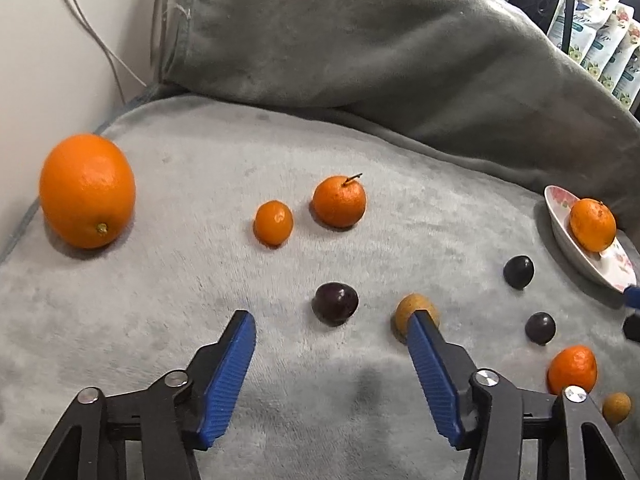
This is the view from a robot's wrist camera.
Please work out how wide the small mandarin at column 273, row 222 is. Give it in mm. approx. 25mm
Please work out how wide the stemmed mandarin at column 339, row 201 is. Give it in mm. approx. 40mm
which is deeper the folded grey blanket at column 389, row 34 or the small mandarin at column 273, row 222 the folded grey blanket
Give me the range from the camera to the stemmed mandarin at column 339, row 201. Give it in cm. approx. 21.1cm
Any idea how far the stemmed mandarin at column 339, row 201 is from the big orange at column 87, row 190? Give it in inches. approx. 6.1in
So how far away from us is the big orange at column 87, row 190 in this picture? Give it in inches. approx. 5.1in
